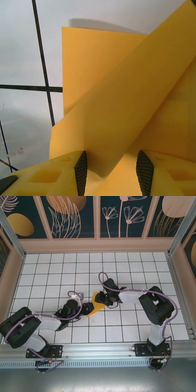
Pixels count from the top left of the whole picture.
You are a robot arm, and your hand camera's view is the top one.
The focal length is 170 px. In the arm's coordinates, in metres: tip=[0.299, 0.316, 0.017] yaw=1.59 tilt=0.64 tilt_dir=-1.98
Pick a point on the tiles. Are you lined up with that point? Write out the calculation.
Tiles: pixel (14, 45)
Spot straight below the gripper: (114, 157)
Error right in the picture ≈ -0.100 m
Error up in the picture ≈ 0.068 m
Picture right, in the arm's axes = (cos(yaw), sin(yaw)) = (cos(1.59), sin(1.59)) = (-0.019, 1.000)
Picture up, in the arm's axes = (-sin(yaw), cos(yaw)) = (-1.000, -0.019)
Move = error right × picture right + error up × picture up = -0.100 × (-0.019, 1.000) + 0.068 × (-1.000, -0.019) = (-0.066, -0.101) m
Goal = tip + move = (0.299, 0.316) + (-0.066, -0.101) = (0.233, 0.215) m
Distance to move = √((-0.066)² + (-0.101)²) = 0.121 m
Lined up (within 0.02 m)? 0.121 ≥ 0.02, so no
